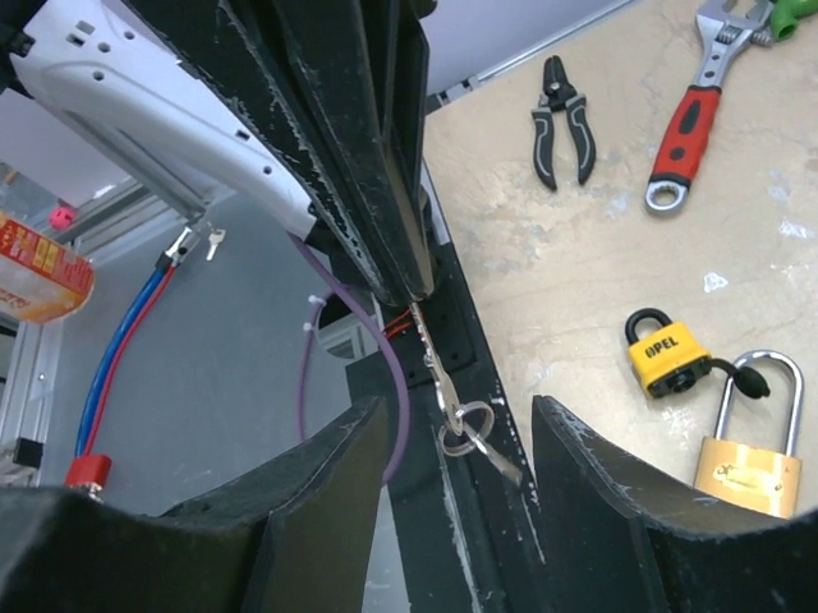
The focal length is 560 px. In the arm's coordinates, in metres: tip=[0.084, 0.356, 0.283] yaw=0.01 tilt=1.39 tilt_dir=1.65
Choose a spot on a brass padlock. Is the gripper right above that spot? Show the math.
Brass padlock: at (748, 475)
Spot straight below the gripper: (611, 555)
Offset right in the image ≈ 0.090 m
Offset up in the image ≈ 0.038 m
Image right, in the arm's axes = (cos(yaw), sin(yaw)) = (cos(0.01), sin(0.01)) = (1.000, 0.010)
Image up, in the arm's axes = (-sin(yaw), cos(yaw)) = (-0.010, 1.000)
Move = offset right × image right + offset up × image up = 0.090 × (1.000, 0.010) + 0.038 × (-0.010, 1.000) = (0.090, 0.039) m
New position = tip + move = (0.084, 0.356) + (0.090, 0.039) = (0.174, 0.395) m
Length of the move = √(0.090² + 0.039²) = 0.098 m
Lined up (within 0.02 m)? 0.098 ≥ 0.02, so no
